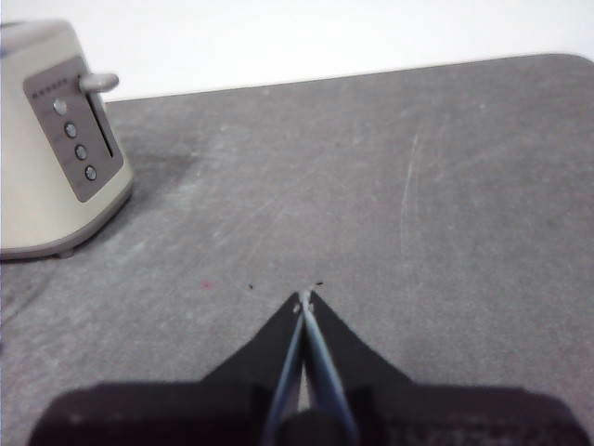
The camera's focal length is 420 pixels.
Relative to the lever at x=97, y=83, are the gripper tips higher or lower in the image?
Lower.
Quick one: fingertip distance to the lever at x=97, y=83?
Approx. 332 millimeters.
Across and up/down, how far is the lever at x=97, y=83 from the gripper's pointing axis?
Left by 178 millimeters; up by 52 millimeters.
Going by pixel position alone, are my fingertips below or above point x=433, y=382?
Above.
